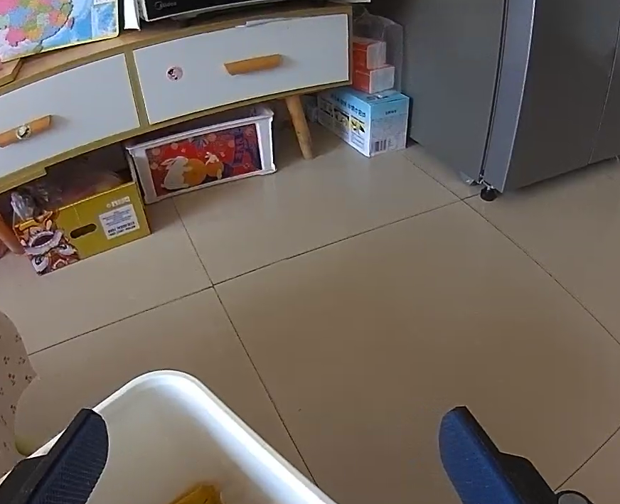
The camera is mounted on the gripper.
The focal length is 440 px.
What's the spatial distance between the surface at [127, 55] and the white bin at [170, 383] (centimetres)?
69.0 cm

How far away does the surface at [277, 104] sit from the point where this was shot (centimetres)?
107.1 cm

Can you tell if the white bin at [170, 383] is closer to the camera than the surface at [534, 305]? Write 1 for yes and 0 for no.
1

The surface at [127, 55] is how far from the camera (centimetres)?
74.3 cm

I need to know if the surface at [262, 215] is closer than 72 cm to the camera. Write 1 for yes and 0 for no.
0

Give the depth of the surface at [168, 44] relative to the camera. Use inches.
30.3 in

